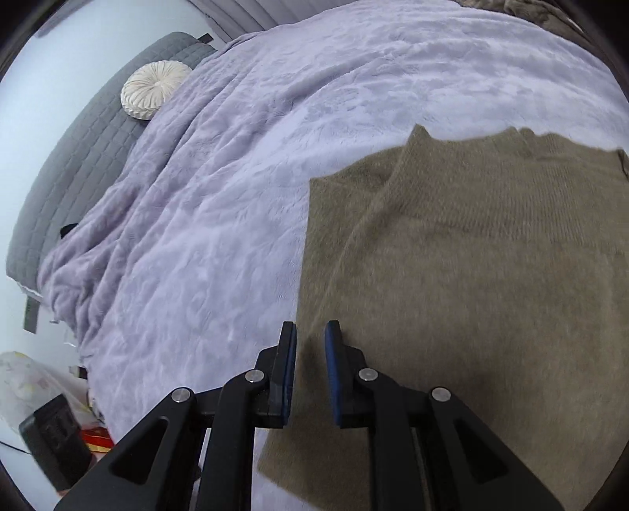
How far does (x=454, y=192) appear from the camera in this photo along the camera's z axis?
0.128m

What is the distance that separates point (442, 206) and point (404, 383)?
10.5cm

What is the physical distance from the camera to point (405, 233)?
5.46 inches

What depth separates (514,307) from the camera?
9.0 cm

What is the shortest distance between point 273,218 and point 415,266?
13.8 centimetres

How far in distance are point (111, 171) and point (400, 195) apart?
1117 mm

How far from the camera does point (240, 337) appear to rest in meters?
0.191

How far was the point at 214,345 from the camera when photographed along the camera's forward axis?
0.203 metres

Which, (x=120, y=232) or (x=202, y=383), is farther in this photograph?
(x=120, y=232)

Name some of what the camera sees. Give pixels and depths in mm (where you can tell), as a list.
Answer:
- round white cushion (153, 90): 671 mm
- grey headboard (79, 157)

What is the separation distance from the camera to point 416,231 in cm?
13.5

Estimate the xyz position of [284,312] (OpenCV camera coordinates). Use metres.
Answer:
(-0.017, 0.033, 0.179)

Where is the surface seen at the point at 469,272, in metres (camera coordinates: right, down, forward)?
(0.088, 0.002, 0.111)

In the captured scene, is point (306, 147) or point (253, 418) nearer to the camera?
point (253, 418)

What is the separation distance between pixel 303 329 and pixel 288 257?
0.227 feet

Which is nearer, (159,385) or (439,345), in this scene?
(439,345)

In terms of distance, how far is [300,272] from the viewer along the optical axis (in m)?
0.185

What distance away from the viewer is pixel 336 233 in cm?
16.8
